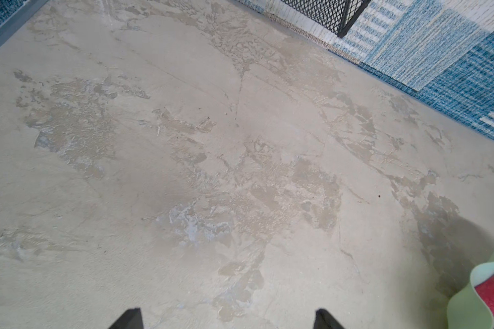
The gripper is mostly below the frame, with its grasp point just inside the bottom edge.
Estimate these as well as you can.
- Along the approach axis only, how far from the fingertips to the bowl near [460, 313]? Tell me briefly.
- 9.7 centimeters from the fingertips.
- How far left or right of the fingertips is the bowl near [460, 313]? Answer in a sentence.
- I'd say 25.2 centimeters to the right.
